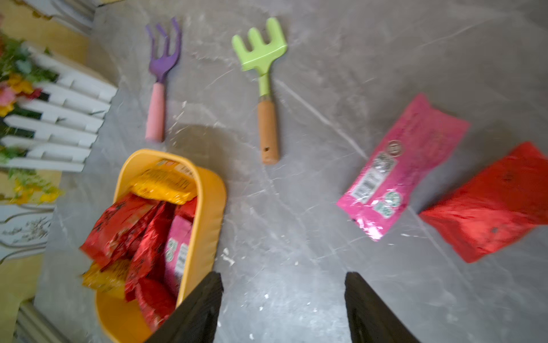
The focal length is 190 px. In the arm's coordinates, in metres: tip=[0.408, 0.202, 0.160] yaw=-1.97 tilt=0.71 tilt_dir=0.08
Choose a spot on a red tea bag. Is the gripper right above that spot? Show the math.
Red tea bag: at (497, 204)
Where the gripper would land: (325, 235)
Offset right in the picture ≈ 0.143 m
Offset up in the picture ≈ 0.036 m
Picture right, in the arm's axes = (cos(yaw), sin(yaw)) = (cos(-1.97), sin(-1.97)) = (-0.389, -0.921)
Picture up, in the arm's axes = (-sin(yaw), cos(yaw)) = (0.921, -0.389)
Move = offset right * picture right + offset up * picture up = 0.143 * (-0.389, -0.921) + 0.036 * (0.921, -0.389) = (-0.022, -0.146) m
Goal = tip + move = (0.408, 0.202) + (-0.022, -0.146) = (0.386, 0.056) m
Distance to move = sqrt((-0.022)^2 + (-0.146)^2) = 0.148 m
Lined up (within 0.02 m)? 0.148 >= 0.02, so no
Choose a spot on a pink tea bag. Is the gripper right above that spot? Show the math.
Pink tea bag: at (400, 178)
Where the gripper would land: (325, 235)
Offset right in the picture ≈ 0.075 m
Offset up in the picture ≈ 0.058 m
Picture right, in the arm's axes = (cos(yaw), sin(yaw)) = (cos(-1.97), sin(-1.97)) = (-0.389, -0.921)
Picture up, in the arm's axes = (-sin(yaw), cos(yaw)) = (0.921, -0.389)
Move = offset right * picture right + offset up * picture up = 0.075 * (-0.389, -0.921) + 0.058 * (0.921, -0.389) = (0.024, -0.092) m
Goal = tip + move = (0.408, 0.202) + (0.024, -0.092) = (0.432, 0.110) m
Distance to move = sqrt(0.024^2 + (-0.092)^2) = 0.095 m
Lined up (within 0.02 m)? 0.095 >= 0.02, so no
